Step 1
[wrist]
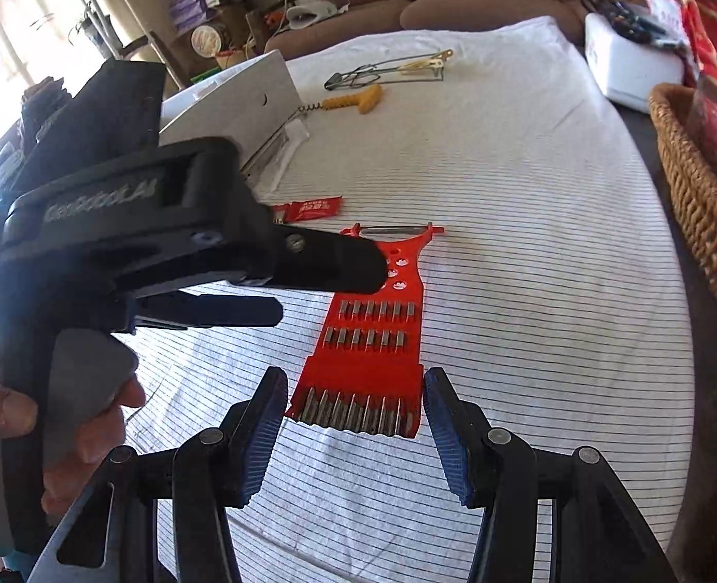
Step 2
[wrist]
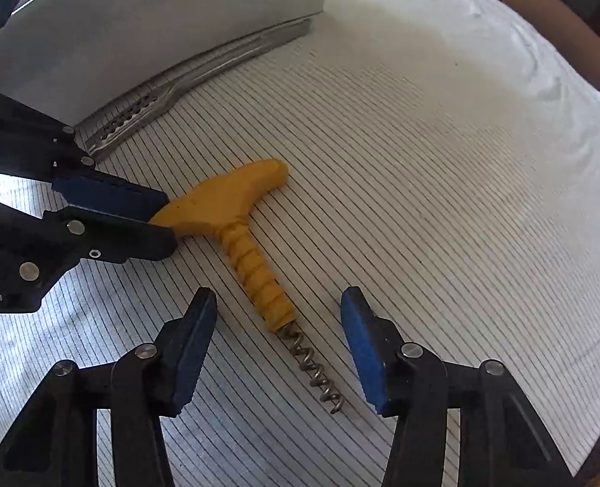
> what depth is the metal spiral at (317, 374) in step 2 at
0.118 metres
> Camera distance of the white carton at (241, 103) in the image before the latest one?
0.320 metres
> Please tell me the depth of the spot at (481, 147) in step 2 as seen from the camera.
0.164 metres
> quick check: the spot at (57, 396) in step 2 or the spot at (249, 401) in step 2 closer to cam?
the spot at (57, 396) in step 2
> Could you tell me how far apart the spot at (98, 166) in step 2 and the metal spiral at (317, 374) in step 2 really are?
0.175 metres
